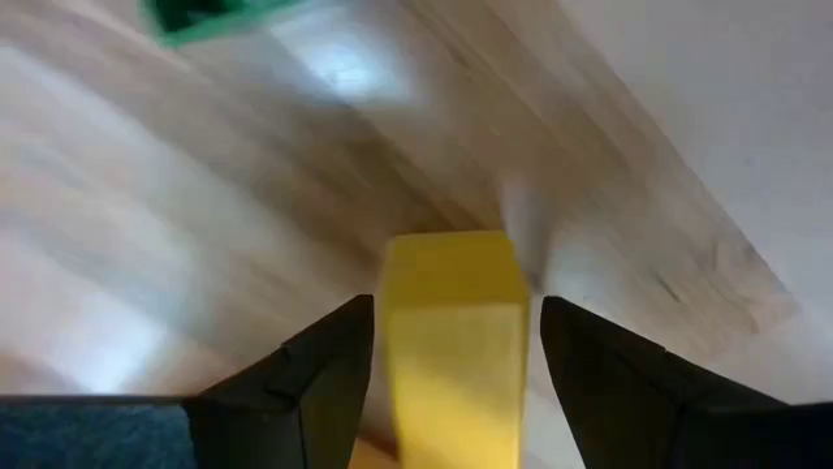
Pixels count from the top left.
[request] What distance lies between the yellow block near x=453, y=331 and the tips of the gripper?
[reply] 2.0 centimeters.
